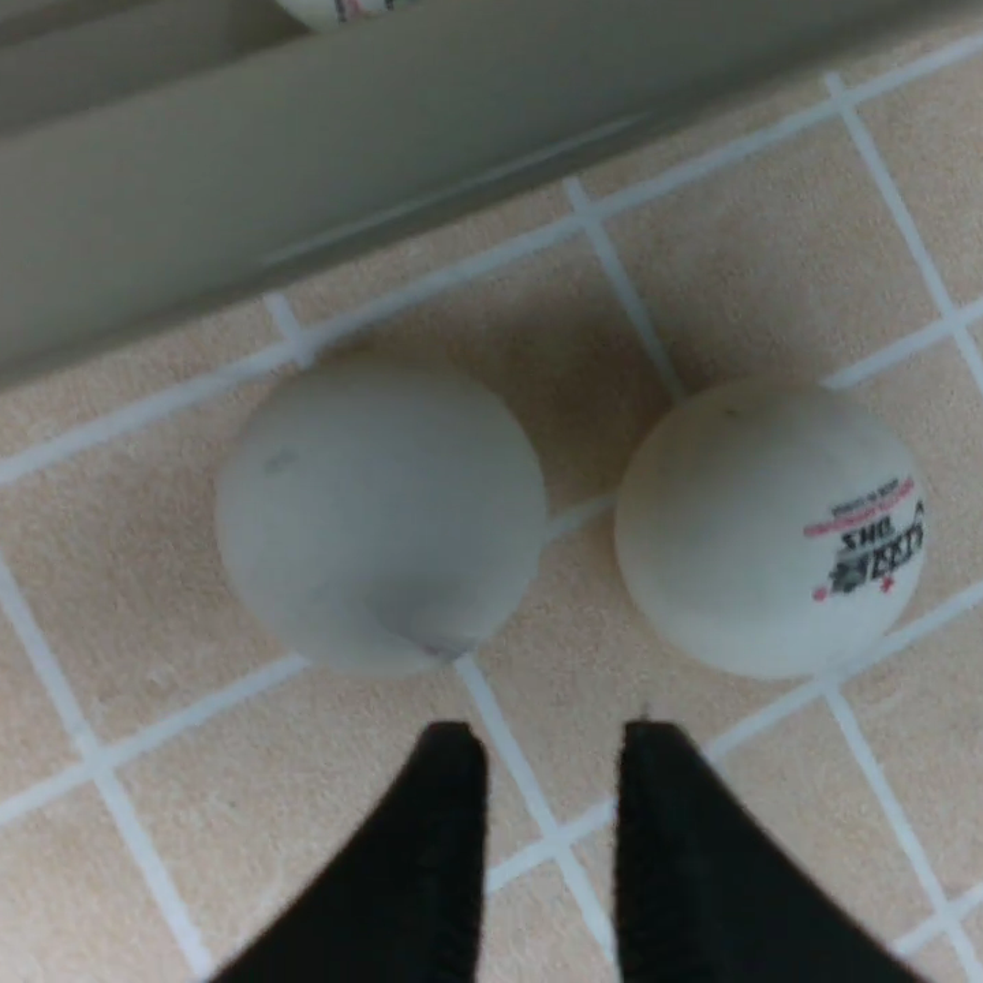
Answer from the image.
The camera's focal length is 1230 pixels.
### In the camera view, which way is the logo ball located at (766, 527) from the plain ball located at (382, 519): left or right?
right

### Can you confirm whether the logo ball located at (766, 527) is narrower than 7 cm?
yes

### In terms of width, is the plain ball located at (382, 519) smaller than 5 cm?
yes

